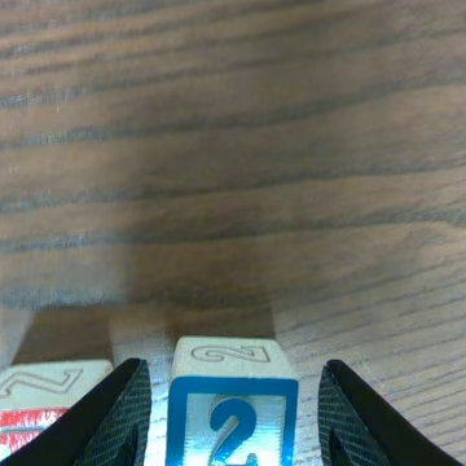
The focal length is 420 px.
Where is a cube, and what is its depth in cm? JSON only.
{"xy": [234, 387], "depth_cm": 9.5}
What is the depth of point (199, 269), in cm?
12.4
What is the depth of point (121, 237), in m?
0.122
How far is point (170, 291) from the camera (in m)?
0.124
